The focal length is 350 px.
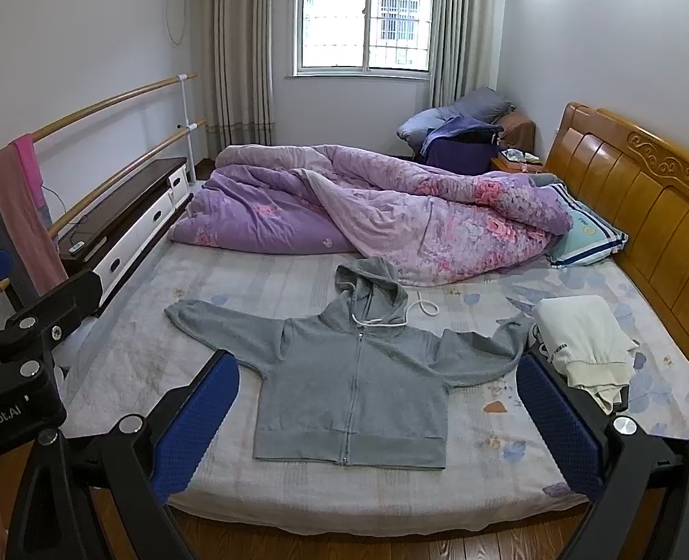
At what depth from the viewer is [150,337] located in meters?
0.902

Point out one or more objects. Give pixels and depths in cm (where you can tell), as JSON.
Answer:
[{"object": "grey zip-up hoodie", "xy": [359, 391], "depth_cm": 79.7}, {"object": "wooden headboard", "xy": [684, 229]}, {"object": "bed", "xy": [113, 363], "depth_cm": 81.0}]

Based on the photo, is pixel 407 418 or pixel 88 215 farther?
pixel 88 215

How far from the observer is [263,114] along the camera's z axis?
3109 millimetres

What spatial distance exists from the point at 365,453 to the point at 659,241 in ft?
4.162

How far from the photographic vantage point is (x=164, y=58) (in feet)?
7.500

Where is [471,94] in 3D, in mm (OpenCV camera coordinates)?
(1144, -1693, 2651)

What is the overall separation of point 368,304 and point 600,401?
70.9 centimetres

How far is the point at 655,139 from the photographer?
868mm

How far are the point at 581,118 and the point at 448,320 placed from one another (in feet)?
4.894

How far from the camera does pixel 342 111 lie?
311.4 cm

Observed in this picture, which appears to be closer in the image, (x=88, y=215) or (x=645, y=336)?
(x=645, y=336)

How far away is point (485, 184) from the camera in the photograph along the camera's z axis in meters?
1.165

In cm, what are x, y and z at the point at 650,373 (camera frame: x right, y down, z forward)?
(91.6, 31.3, 70.4)

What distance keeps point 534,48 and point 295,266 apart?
2.509 metres

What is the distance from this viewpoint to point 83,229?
61.52 inches

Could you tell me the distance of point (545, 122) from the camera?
1.983 metres

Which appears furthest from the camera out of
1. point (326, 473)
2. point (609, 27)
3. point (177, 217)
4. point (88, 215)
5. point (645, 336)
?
point (177, 217)
